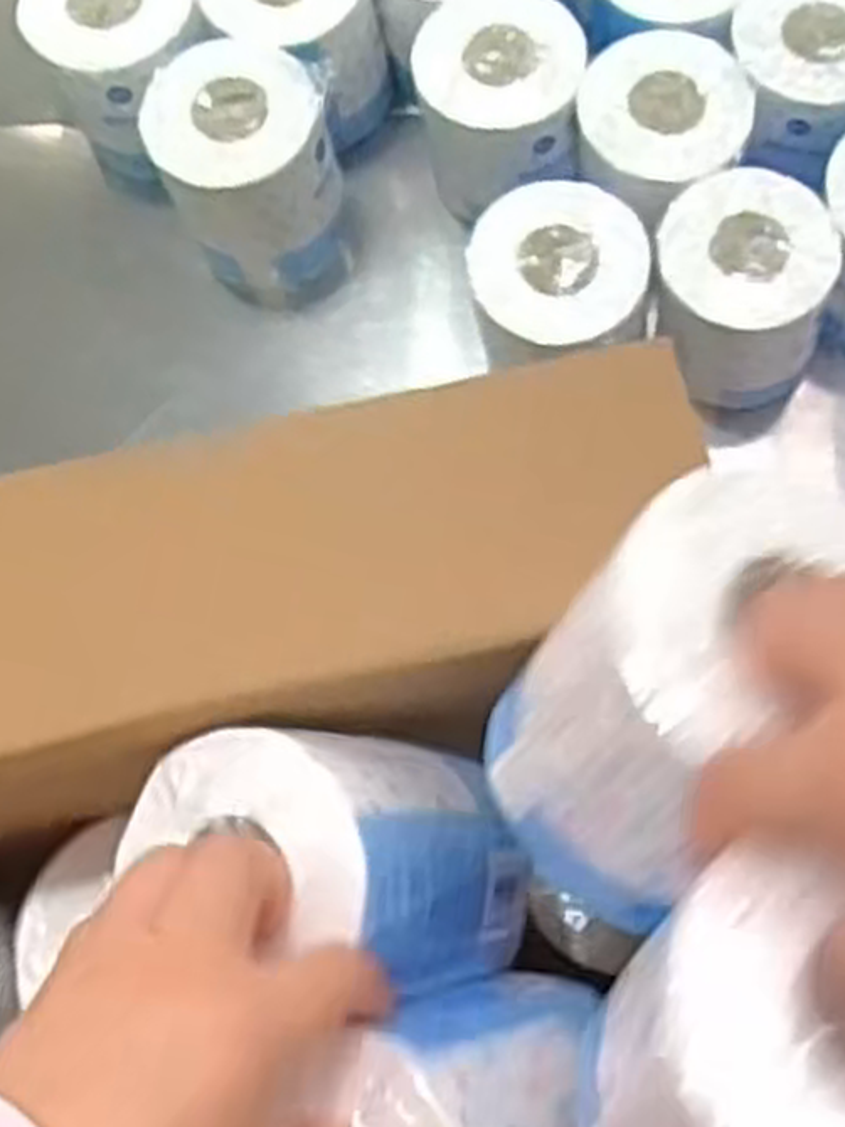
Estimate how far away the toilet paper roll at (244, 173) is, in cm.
82.1
